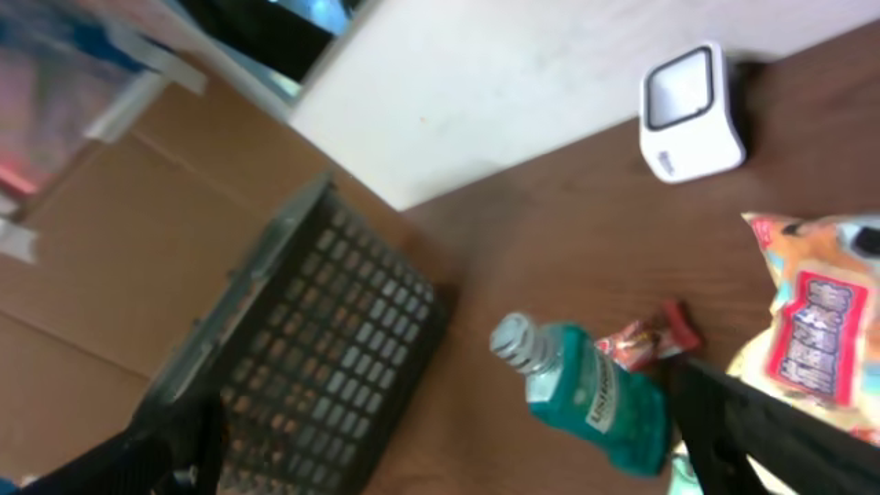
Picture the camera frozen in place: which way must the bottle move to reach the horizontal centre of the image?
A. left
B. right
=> A
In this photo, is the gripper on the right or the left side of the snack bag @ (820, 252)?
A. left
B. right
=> A
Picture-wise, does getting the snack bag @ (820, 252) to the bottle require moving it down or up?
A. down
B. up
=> A
